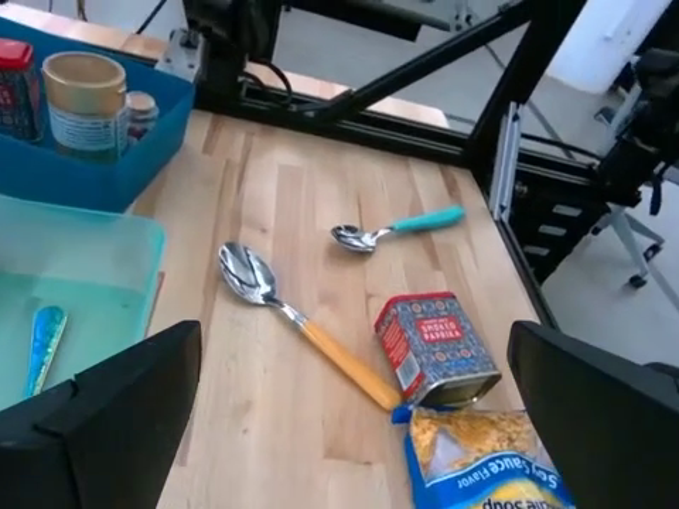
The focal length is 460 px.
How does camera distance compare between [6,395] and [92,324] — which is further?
[92,324]

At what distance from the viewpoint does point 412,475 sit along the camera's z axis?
0.30m

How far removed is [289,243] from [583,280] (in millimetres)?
1910

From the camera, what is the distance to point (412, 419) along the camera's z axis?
12.50 inches

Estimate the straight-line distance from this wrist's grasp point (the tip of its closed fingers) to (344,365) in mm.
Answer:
250

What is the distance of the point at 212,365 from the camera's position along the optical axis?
32.7 cm

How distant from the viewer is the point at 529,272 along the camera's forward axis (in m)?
0.52

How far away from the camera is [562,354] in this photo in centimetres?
9.0

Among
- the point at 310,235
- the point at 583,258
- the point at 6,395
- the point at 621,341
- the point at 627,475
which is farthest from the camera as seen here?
the point at 583,258

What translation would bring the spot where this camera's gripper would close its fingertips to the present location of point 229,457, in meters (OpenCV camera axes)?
(-0.074, 0.108, 0.174)

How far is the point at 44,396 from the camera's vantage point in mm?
66

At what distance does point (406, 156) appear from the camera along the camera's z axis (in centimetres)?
63.6

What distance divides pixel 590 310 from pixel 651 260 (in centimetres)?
69.0

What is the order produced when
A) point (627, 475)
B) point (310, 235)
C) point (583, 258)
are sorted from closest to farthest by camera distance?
point (627, 475), point (310, 235), point (583, 258)

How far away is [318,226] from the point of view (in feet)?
1.55

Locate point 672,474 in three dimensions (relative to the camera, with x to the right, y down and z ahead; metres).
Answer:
(0.047, 0.031, 0.067)

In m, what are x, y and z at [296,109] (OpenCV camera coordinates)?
(-0.057, -0.187, 0.590)

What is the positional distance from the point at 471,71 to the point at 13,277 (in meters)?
3.37

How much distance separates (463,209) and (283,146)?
232 millimetres

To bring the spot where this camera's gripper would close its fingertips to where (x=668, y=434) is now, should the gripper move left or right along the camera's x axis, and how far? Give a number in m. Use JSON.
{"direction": "right", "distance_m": 0.042}

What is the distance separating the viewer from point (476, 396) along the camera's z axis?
0.35m

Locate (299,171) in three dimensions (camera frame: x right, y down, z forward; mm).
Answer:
(-48, -96, 535)

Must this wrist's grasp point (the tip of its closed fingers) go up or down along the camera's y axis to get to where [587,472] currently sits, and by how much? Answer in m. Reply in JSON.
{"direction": "down", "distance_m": 0.019}

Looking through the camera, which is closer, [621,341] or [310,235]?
[310,235]

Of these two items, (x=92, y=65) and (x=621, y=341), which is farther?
(x=621, y=341)

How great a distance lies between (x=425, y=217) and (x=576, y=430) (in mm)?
448

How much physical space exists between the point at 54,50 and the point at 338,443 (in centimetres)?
49.2
